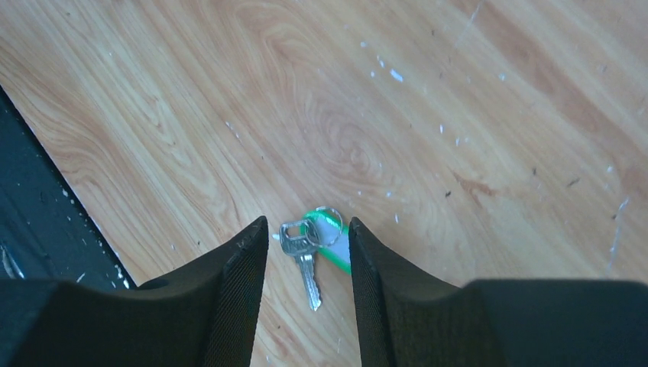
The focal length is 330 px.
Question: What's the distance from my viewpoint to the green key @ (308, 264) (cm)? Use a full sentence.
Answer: From the viewpoint of this photo, the green key @ (308, 264) is 18.9 centimetres away.

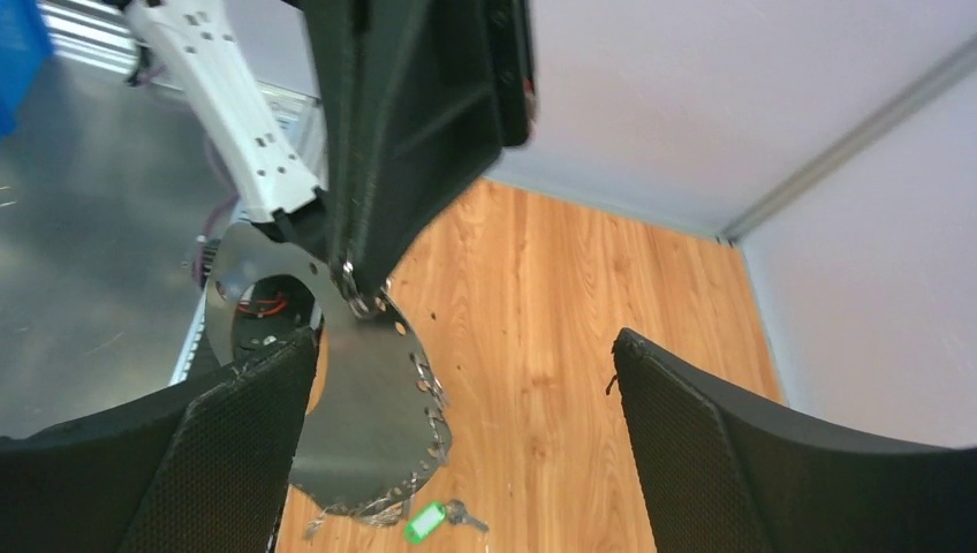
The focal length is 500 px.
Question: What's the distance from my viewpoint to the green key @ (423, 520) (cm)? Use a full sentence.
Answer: From the viewpoint of this photo, the green key @ (423, 520) is 51.3 centimetres away.

